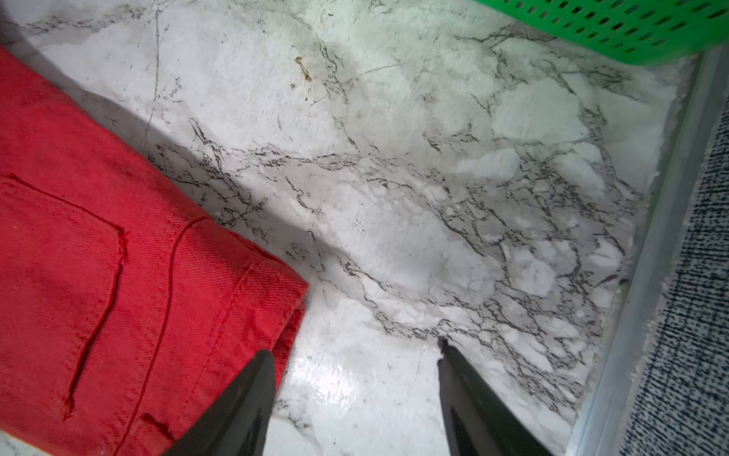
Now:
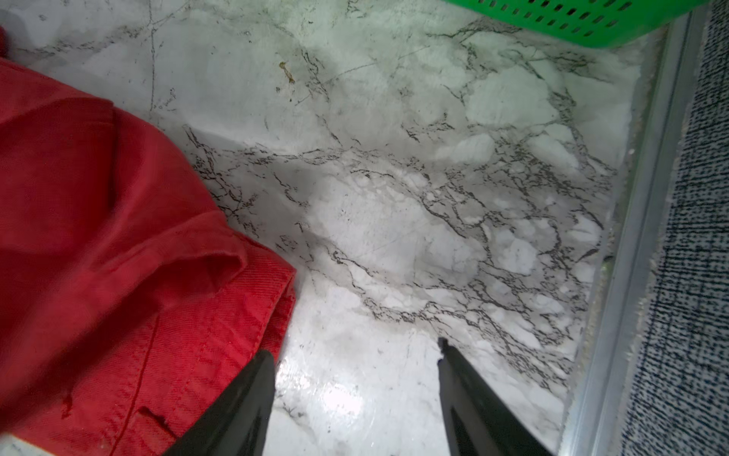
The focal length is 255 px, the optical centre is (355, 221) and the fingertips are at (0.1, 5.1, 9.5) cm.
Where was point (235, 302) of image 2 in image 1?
[245, 317]
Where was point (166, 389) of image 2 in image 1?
[171, 397]
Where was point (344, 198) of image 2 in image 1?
[359, 208]
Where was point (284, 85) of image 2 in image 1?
[300, 82]
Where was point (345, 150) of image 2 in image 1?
[362, 156]
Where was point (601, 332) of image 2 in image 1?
[610, 355]
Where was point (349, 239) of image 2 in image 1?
[362, 251]
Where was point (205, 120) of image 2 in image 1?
[213, 114]
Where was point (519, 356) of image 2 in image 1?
[530, 378]
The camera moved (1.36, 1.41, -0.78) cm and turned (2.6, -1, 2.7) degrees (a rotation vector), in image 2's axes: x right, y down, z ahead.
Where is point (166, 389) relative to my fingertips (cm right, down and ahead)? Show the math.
In image 1: (171, 397)
Lens distortion: small
Corrected for the turn = (171, 397) rotated by (-2.6, 1, -2.7) degrees = (181, 421)
Shift in y = 421 - 389 = 32 px
Pixels from centre = 421 - 221 = 200 px
Depth = (focal length * move down - pixels from centre * move ahead) / shift = (255 * 1.41 - 200 * (-0.78)) / 32 = (359.55 - (-156)) / 32 = 515.55 / 32 = 16.1 cm
Right of the camera ≈ -11.9 cm
Down from the camera ≈ 9.9 cm
From the fingertips = (right, down, depth) - fingertips = (-11.9, 9.9, 16.1) - (0.1, 5.1, 9.5) = (-12.0, 4.8, 6.6) cm
Would the fingertips close on that exact spot? no
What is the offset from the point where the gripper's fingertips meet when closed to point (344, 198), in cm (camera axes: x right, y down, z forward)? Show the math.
In image 1: (359, 208)
Lens distortion: small
Corrected for the turn = (359, 208) rotated by (-2.6, 1, -2.7) degrees = (363, 219)
Shift in y = 219 - 198 = 21 px
Pixels from centre = 219 - 221 = -2 px
Depth = (focal length * move down - pixels from centre * move ahead) / shift = (255 * 1.41 - (-2) * (-0.78)) / 21 = (359.55 - 1.56) / 21 = 357.99 / 21 = 17.0 cm
Right of the camera = (x - centre x) * depth / focal length = (344 - 355) * 17.0 / 255 = -0.7 cm
Down from the camera = (y - centre y) * depth / focal length = (198 - 221) * 17.0 / 255 = -1.5 cm
From the fingertips = (right, down, depth) - fingertips = (-0.7, -1.5, 17.0) - (0.1, 5.1, 9.5) = (-0.8, -6.6, 7.5) cm
Would the fingertips close on that exact spot? no
